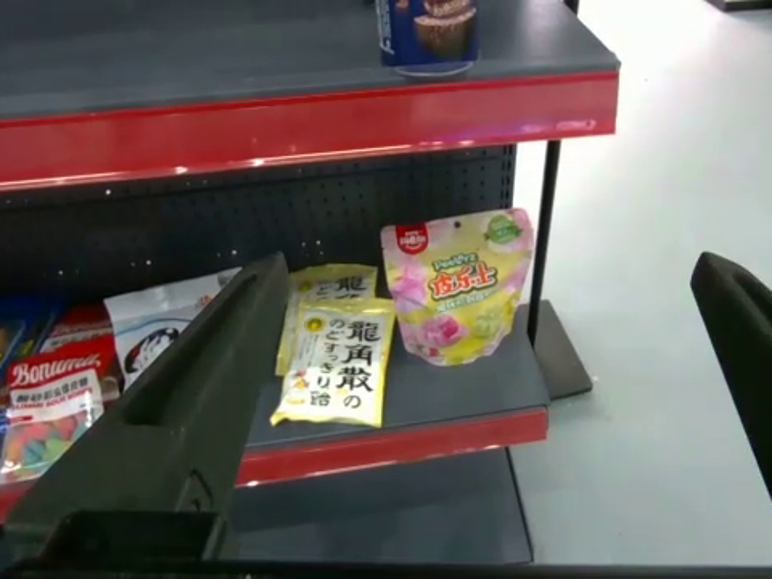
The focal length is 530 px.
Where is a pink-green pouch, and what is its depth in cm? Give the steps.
Position in the image: (459, 306)
Edge pixels: (394, 300), (524, 280)
Apparent size = √((524 - 394)² + (300 - 280)²) = 132 px
Actual size ≈ 16.0 cm
Distance = focal length · actual size / apparent size = 530 · 16.0 / 132 = 64.2 cm
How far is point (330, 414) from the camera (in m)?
0.630
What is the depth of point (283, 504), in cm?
98.5
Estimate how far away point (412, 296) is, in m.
0.624
